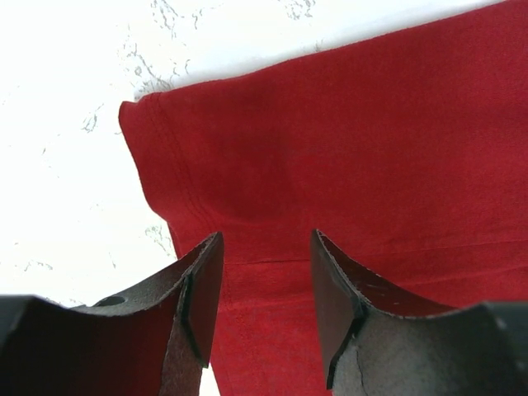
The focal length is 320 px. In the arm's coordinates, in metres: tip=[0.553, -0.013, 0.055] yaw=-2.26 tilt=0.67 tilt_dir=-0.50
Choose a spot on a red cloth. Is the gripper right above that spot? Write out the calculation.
Red cloth: pixel (385, 142)
Spot straight below the gripper: (274, 221)
Error right in the picture ≈ 0.056 m
Error up in the picture ≈ 0.042 m
Picture right, in the arm's axes = (cos(yaw), sin(yaw)) = (cos(-2.26), sin(-2.26)) = (-0.636, -0.772)
Picture up, in the arm's axes = (-sin(yaw), cos(yaw)) = (0.772, -0.636)
Move = error right × picture right + error up × picture up = 0.056 × (-0.636, -0.772) + 0.042 × (0.772, -0.636) = (-0.003, -0.070) m
Goal = tip + move = (0.553, -0.013) + (-0.003, -0.070) = (0.550, -0.083) m
Distance to move = √((-0.003)² + (-0.070)²) = 0.070 m
Lined up (within 0.02 m)? 0.070 ≥ 0.02, so no
